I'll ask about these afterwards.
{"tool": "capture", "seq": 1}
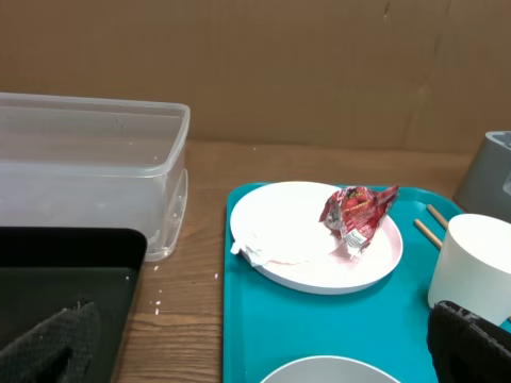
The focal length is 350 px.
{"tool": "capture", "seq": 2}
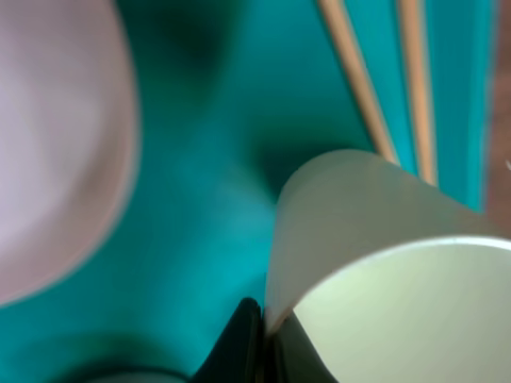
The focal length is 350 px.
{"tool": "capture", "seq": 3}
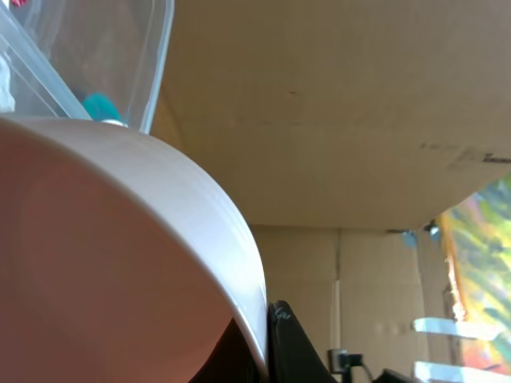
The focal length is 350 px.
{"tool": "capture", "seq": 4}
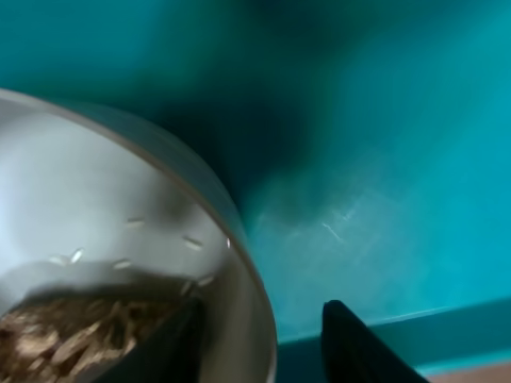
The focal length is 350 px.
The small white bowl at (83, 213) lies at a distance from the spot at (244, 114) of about 6.4 cm.
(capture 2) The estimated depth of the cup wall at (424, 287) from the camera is 12.1 cm.
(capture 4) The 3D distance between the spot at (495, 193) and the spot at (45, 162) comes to 14.6 cm.
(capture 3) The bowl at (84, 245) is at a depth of 12.2 cm.
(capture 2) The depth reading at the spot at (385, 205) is 8.5 cm.
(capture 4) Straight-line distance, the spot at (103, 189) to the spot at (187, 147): 3.2 cm.
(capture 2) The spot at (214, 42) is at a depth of 12.0 cm.
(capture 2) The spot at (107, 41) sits 11.2 cm from the camera.
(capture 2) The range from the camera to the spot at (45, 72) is 11.5 cm.
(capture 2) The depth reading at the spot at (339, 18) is 11.7 cm.
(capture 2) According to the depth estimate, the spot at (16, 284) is 14.5 cm from the camera.
